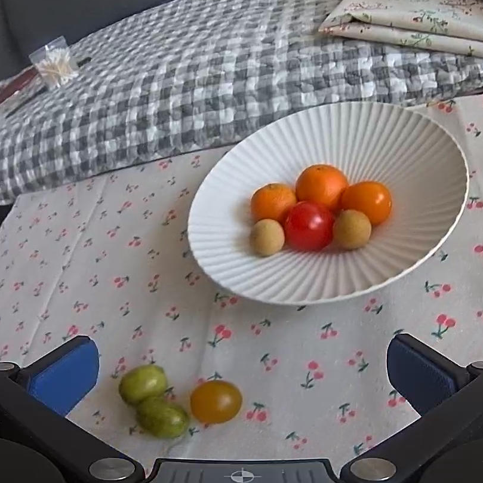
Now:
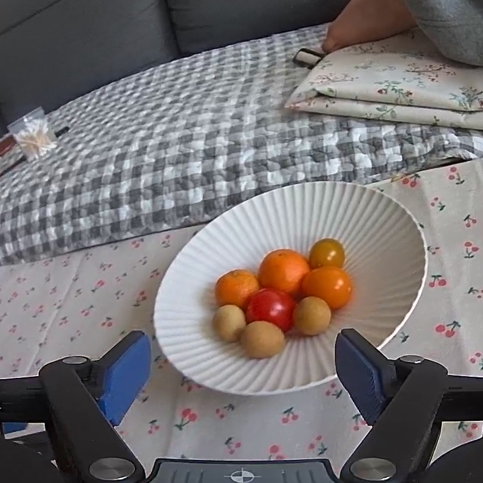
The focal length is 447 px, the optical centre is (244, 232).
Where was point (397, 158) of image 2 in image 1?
[432, 84]
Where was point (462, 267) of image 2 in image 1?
out of view
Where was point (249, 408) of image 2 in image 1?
[286, 323]
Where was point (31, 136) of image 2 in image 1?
[52, 65]
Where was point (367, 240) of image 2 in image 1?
[406, 158]
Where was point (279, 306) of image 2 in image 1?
[318, 219]
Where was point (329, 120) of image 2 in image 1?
[364, 45]
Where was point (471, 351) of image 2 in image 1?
out of view
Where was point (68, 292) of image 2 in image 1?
[92, 214]
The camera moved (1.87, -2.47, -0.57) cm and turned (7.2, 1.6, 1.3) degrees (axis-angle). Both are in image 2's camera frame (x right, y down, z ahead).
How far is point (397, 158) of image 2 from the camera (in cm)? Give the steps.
Match in image 1: (432, 84)
Lens distortion: too large to triangulate
Depth: about 41.3 cm
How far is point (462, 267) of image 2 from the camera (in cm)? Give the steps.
Match in image 1: out of view, so can't triangulate
Depth: about 31.7 cm
